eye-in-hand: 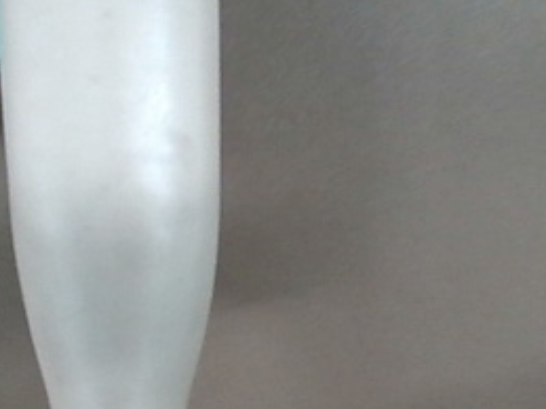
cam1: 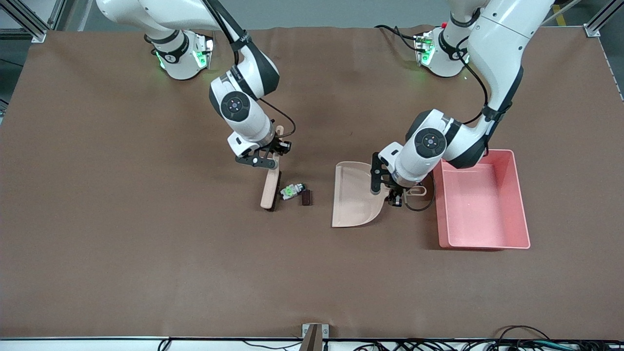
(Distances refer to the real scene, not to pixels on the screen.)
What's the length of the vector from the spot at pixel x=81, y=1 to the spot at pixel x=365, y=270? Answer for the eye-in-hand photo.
10.3 centimetres
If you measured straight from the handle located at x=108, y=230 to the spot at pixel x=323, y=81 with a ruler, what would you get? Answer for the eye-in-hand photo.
8.0 centimetres
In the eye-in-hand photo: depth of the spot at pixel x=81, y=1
14.3 centimetres
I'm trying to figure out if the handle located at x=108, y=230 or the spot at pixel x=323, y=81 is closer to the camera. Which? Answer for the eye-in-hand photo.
The handle located at x=108, y=230
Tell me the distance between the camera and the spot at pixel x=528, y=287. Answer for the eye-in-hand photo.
21.2 centimetres
